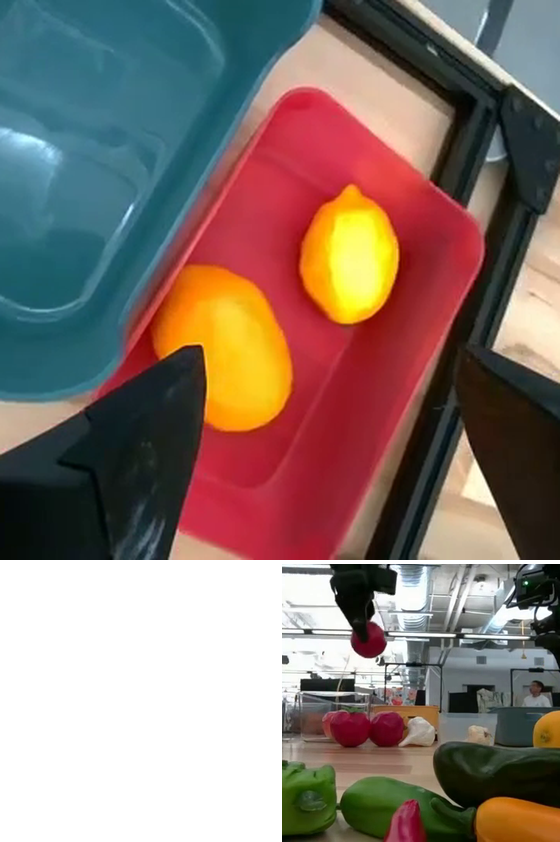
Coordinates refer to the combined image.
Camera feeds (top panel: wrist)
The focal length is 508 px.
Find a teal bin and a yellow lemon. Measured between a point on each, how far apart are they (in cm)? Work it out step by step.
Teal bin: pixel (16, 156), depth ≈ 22.7 cm
Yellow lemon: pixel (348, 257), depth ≈ 25.0 cm
Difference across the image ≈ 15.9 cm
Depth difference = 25.0 - 22.7 = 2.3 cm
Distance = √(difference across the image² + depth difference²) = √(15.9² + 2.3²) = 16.1 cm
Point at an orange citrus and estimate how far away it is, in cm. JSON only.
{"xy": [224, 345], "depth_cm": 21.6}
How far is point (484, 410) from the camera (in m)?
0.09
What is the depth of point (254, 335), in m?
0.22
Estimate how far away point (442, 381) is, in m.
0.31
